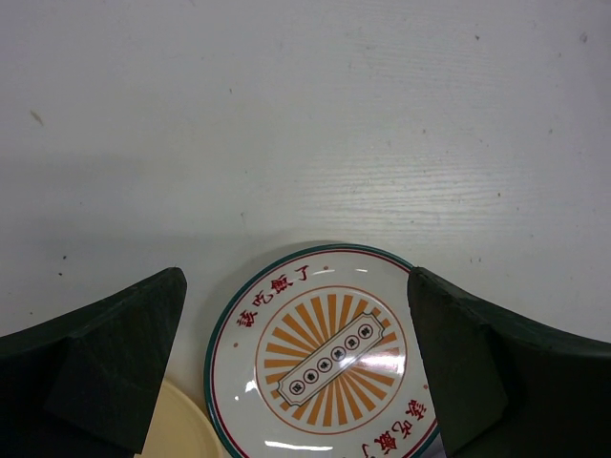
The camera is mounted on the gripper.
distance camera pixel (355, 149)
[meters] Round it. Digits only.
0.29
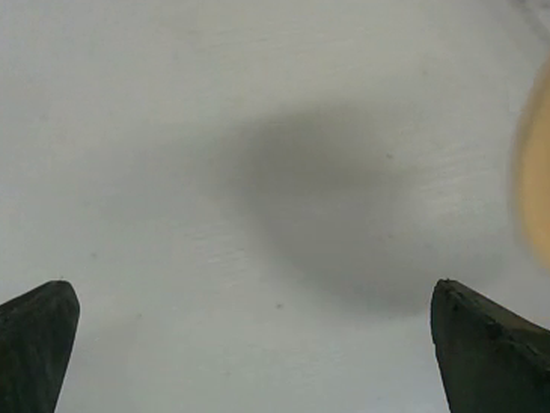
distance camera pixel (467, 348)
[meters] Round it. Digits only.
0.12
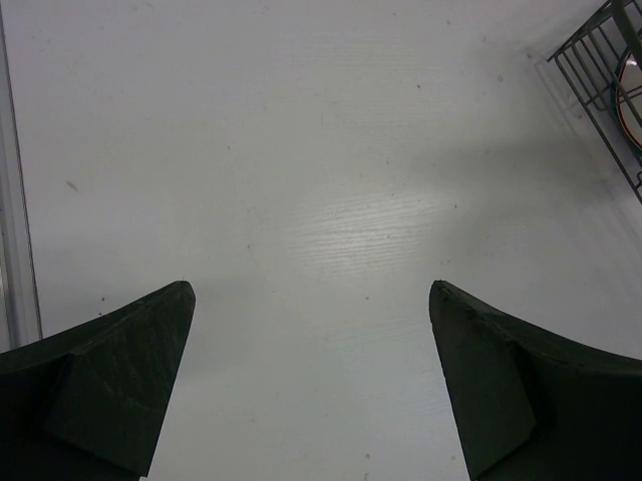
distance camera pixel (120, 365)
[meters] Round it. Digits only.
0.10
